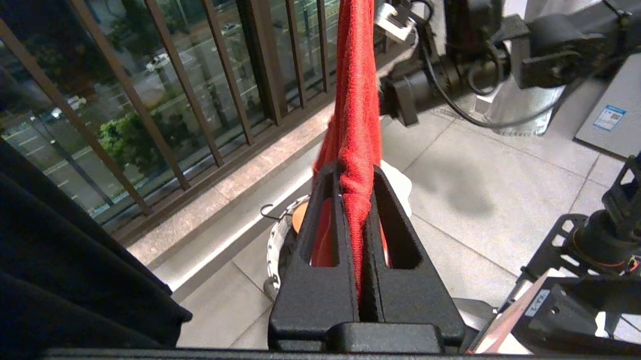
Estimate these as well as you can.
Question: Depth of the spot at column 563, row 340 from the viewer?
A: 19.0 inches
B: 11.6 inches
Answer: B

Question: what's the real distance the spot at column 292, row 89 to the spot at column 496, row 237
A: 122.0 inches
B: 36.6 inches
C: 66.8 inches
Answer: B

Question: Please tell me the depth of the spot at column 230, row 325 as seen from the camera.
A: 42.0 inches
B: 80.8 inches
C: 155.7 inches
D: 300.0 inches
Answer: A

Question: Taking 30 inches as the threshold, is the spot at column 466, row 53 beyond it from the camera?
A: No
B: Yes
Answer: A

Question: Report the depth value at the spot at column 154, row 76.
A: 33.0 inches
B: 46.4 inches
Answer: A

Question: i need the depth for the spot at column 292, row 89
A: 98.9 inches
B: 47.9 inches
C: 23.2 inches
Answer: B

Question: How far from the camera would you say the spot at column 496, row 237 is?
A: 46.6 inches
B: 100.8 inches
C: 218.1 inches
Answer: A

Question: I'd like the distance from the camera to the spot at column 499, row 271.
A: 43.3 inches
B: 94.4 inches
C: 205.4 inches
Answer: A

